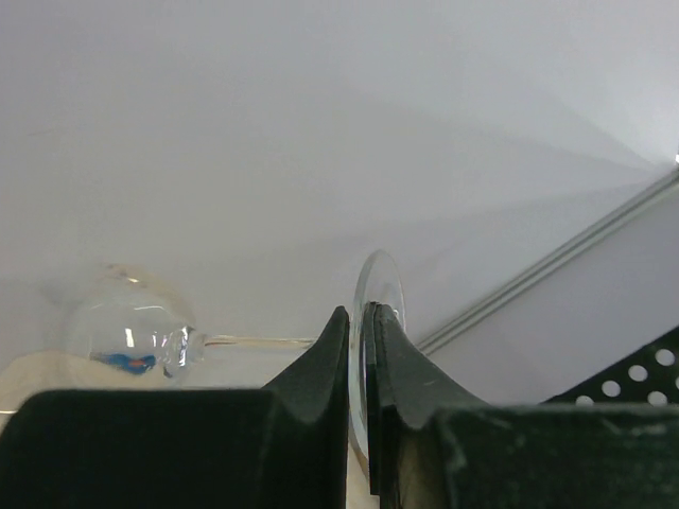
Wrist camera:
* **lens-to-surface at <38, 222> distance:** 42.2 centimeters
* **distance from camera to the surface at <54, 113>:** 35.3 centimeters
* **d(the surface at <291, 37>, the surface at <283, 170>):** 14.6 centimeters
